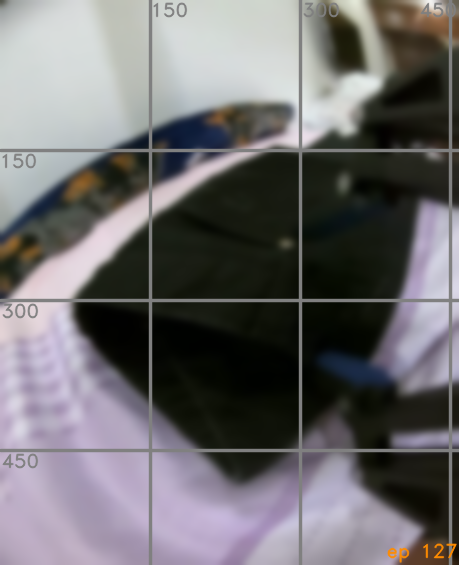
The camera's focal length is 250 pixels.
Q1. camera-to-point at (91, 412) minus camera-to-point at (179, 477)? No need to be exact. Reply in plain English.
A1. Compared with the point at (179, 477), the point at (91, 412) is farther from the lens by 35 millimeters.

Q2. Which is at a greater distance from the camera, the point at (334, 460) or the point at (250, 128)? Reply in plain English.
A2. When the point at (334, 460) and the point at (250, 128) are compared by camera distance, the farther is the point at (250, 128).

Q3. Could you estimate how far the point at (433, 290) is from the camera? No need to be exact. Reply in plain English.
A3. Along the camera's viewing axis, the point at (433, 290) is 137 millimeters out.

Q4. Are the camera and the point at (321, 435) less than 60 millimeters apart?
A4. no

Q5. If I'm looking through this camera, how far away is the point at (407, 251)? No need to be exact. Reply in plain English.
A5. The estimated depth of the point at (407, 251) from the camera is 167 millimeters.

